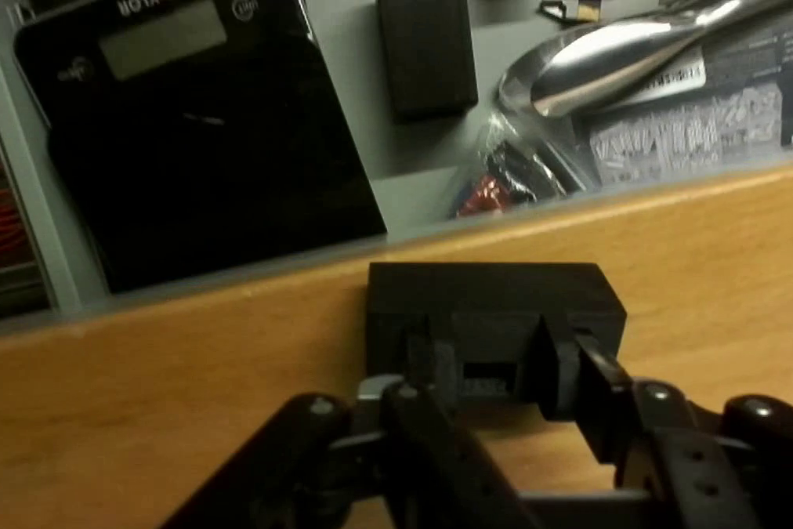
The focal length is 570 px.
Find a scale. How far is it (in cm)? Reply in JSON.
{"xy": [204, 157], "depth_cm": 30.4}
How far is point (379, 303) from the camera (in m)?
0.17
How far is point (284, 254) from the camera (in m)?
0.32
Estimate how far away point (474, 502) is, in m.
0.09
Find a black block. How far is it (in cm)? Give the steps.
Pixel: (498, 288)
Opposite edges: (365, 341), (621, 341)
Apparent span = 621 − 365 = 256 px
Real span ≈ 7.4 cm
Depth = focal length × real span / apparent span = 570 × 7.4 / 256 = 16.5 cm
